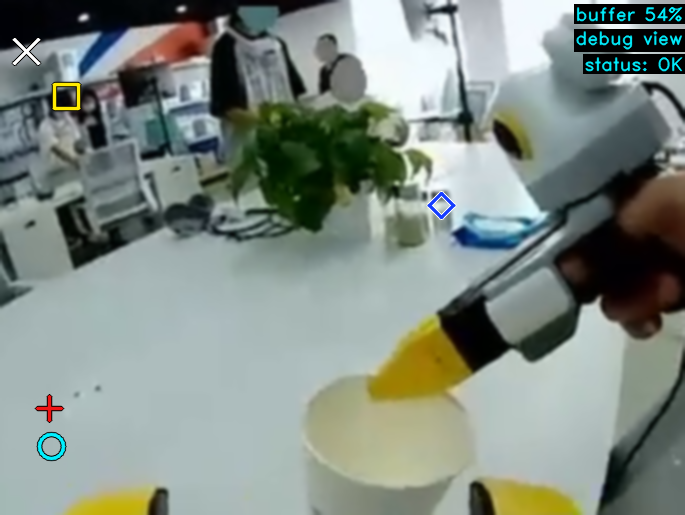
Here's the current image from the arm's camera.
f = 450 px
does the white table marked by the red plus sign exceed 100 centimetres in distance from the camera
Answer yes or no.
no
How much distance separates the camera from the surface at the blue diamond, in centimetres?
approximately 90.3 centimetres
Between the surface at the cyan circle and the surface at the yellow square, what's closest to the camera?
the surface at the cyan circle
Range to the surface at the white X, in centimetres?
approximately 400.1 centimetres
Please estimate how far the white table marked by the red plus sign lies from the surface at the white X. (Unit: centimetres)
approximately 562.8 centimetres
